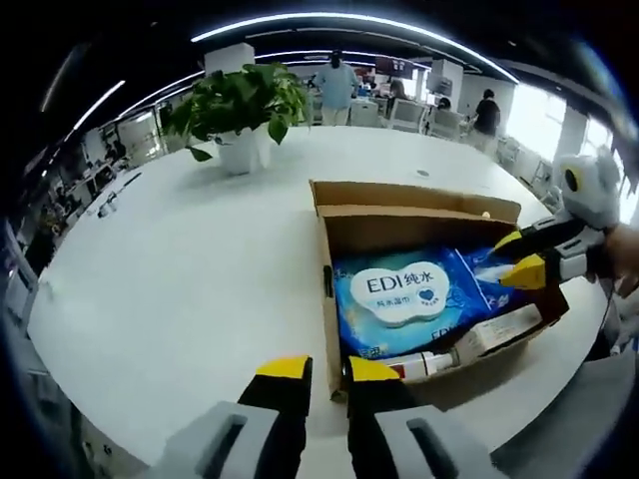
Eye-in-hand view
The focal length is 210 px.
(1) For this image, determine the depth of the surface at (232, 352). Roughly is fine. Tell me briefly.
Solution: The surface at (232, 352) lies at roughly 19 cm from the camera.
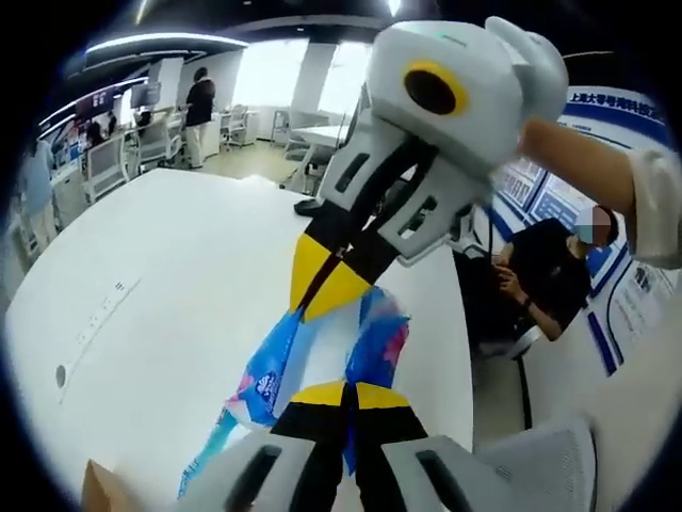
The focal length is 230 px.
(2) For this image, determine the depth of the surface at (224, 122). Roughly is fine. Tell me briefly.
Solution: The surface at (224, 122) lies at roughly 268 cm from the camera.
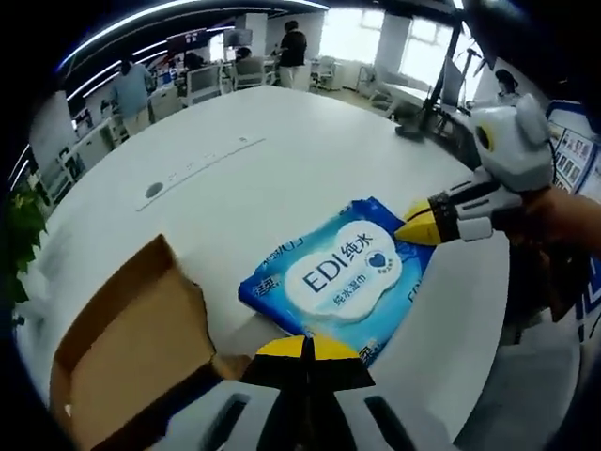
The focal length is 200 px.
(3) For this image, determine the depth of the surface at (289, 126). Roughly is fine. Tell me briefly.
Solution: The surface at (289, 126) lies at roughly 42 cm from the camera.
